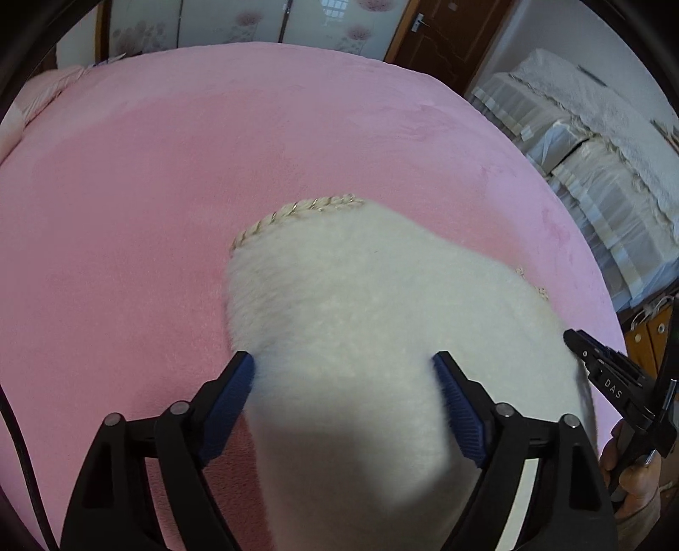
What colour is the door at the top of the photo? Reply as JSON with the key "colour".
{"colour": "brown"}
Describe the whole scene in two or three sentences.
The view is of a bedroom, looking over a large bed with a soft pink cover and a fluffy white item on top. Black gripper jaws with blue pads reach in from the bottom, and a hand holds another black gripper at the right. In the background are a door, panels with a flower pattern and some furniture draped in pale, ruffled cloth.
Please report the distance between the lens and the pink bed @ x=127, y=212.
It's 16 cm away.
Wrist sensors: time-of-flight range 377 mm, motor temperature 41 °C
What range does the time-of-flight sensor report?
377 mm
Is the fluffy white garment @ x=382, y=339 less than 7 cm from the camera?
no
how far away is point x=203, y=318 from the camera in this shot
It's 15 cm away.
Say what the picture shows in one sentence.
A fluffy white item with braided trim lies on a pink bed, with black gripper jaws in front of it.
